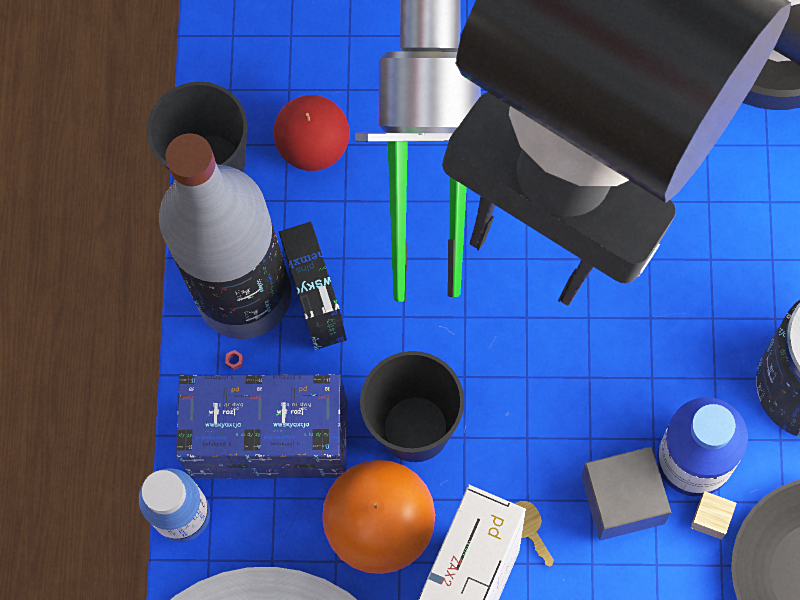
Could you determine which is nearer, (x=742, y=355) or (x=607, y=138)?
(x=607, y=138)

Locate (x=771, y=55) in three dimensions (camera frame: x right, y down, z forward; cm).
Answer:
(29.6, -19.5, 147.4)

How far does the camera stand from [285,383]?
1.369m

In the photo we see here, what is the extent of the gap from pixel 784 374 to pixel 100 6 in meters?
1.264

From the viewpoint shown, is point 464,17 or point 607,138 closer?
point 607,138

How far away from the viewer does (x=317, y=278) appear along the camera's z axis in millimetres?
1384

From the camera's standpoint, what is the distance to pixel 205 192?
1217mm

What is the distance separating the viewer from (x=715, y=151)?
1.497 metres

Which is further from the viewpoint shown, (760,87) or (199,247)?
(760,87)

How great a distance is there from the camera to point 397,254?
4.303ft

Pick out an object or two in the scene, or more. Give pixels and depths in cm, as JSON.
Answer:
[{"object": "cube", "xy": [625, 493], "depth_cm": 136.6}]

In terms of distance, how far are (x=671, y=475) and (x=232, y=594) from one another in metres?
0.341

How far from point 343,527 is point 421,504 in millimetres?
60

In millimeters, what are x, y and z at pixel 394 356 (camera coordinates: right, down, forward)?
(-4, 42, 1365)

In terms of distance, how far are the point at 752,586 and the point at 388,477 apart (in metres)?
0.285

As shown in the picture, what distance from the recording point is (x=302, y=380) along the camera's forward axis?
137.0 cm

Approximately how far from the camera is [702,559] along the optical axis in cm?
140.1

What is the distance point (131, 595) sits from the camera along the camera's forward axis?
2.109 meters
